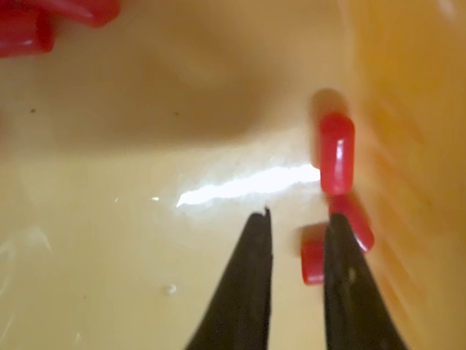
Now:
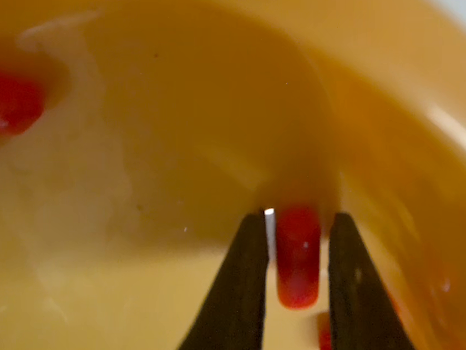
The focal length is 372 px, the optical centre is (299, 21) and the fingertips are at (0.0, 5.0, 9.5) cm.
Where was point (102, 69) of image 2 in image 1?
out of view
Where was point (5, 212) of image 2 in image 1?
[56, 102]
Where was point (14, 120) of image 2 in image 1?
[98, 15]
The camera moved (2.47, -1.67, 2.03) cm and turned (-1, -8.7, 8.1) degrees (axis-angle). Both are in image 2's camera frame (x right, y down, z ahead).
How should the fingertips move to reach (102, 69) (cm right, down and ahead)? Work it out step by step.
Same point in image 1: out of view, so can't triangulate
Depth ≈ 8.5 cm
Right of the camera = (x - centre x) * depth / focal length = (102 - 299) * 8.5 / 372 = -4.5 cm
Down from the camera = (y - centre y) * depth / focal length = (69 - 21) * 8.5 / 372 = 1.1 cm
Offset = (right, down, depth) - fingertips = (-4.5, 1.1, 8.5) - (0.0, 5.0, 9.5) = (-4.5, -3.9, -1.0) cm
Between the fingers? no
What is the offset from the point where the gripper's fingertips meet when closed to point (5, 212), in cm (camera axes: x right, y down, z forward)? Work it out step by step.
Same point in image 1: (56, 102)
Lens distortion: small
With the camera's turn undone = (56, 102) rotated by (1, 8.7, -8.1) degrees = (142, 116)
Disparity in x = 142 - 5 = 137 px
Pixels from centre = 142 - 299 = -157 px
Depth = (focal length * move right - pixels from centre * move ahead) / disparity = (372 * 2.47 - (-157) * 2.03) / 137 = (918.84 - (-318.71)) / 137 = 1237.55 / 137 = 9.0 cm
Right of the camera ≈ -7.2 cm
Down from the camera ≈ 4.3 cm
Offset = (right, down, depth) - fingertips = (-7.2, 4.3, 9.0) - (0.0, 5.0, 9.5) = (-7.2, -0.7, -0.5) cm
Between the fingers? no
